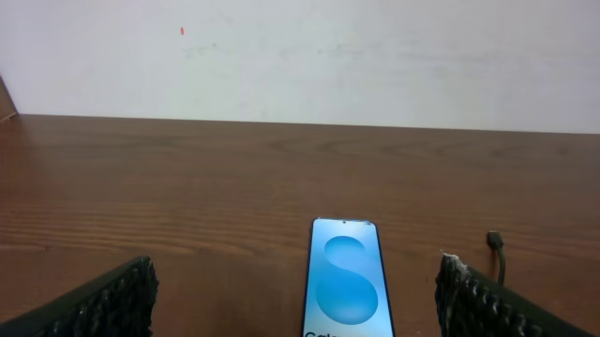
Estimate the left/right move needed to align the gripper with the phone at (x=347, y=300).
4.0 cm right
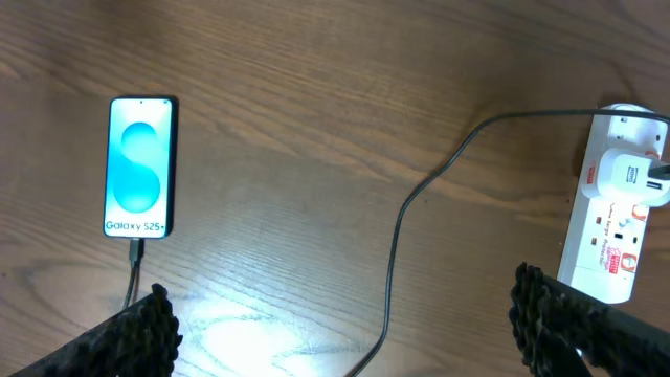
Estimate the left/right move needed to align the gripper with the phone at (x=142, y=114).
21.4 cm left
